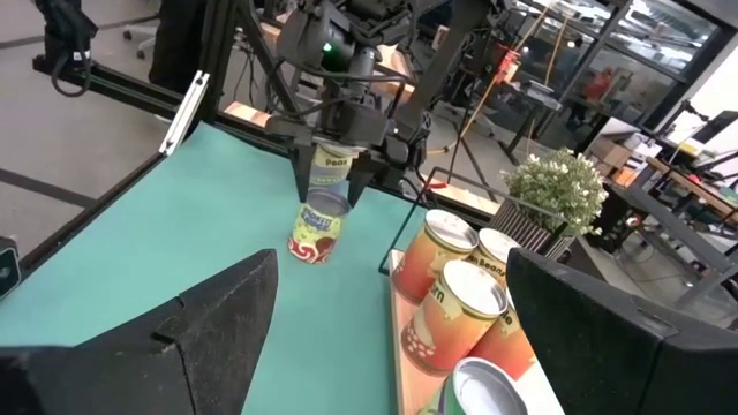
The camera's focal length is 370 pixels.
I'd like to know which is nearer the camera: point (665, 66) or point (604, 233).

point (604, 233)

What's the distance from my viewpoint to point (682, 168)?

332 centimetres

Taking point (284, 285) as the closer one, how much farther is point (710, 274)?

224 centimetres

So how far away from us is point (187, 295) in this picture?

8 centimetres

